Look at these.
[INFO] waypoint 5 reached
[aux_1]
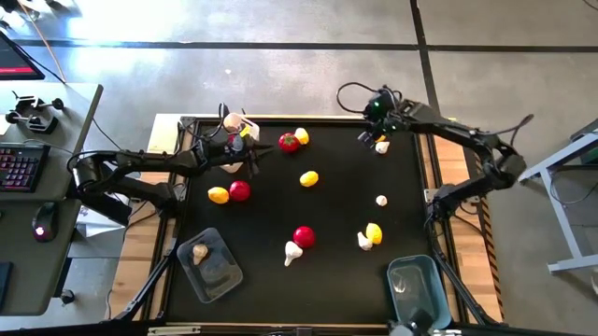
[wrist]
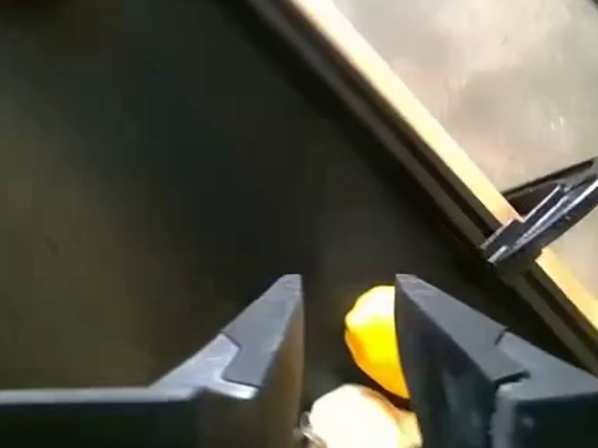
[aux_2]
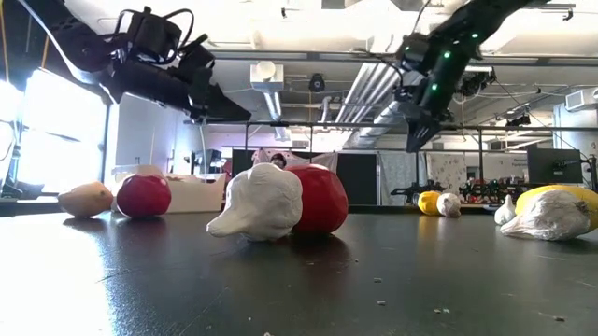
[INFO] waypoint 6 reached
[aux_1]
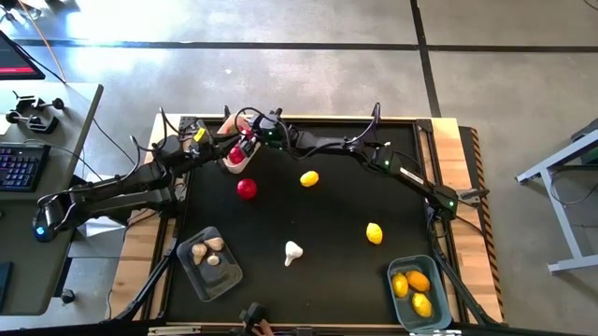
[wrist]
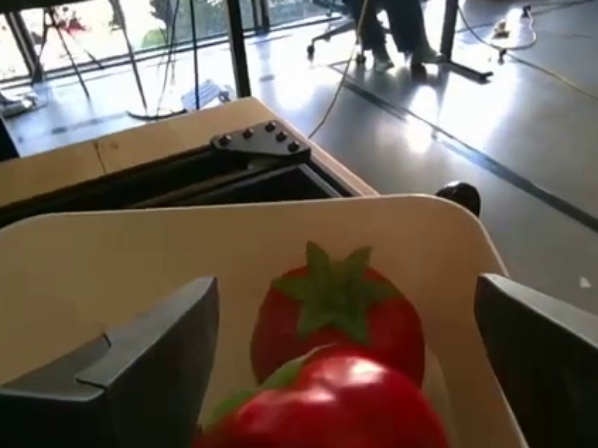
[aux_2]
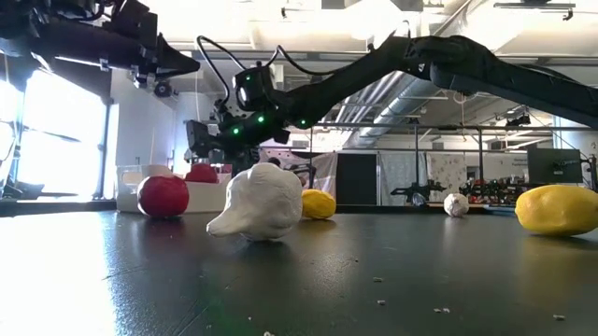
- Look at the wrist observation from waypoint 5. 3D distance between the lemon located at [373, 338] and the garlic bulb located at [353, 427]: 40 millimetres
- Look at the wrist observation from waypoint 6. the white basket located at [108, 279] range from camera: 199 millimetres
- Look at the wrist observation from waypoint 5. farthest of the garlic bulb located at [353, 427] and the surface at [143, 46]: The surface at [143, 46]
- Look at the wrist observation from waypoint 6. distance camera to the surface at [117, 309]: 203 millimetres
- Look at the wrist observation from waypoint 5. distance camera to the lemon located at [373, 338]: 212 millimetres
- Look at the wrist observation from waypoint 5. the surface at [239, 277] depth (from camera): 237 millimetres
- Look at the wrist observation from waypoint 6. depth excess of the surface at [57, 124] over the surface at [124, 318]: 2222 millimetres
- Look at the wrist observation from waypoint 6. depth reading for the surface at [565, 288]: 1375 millimetres
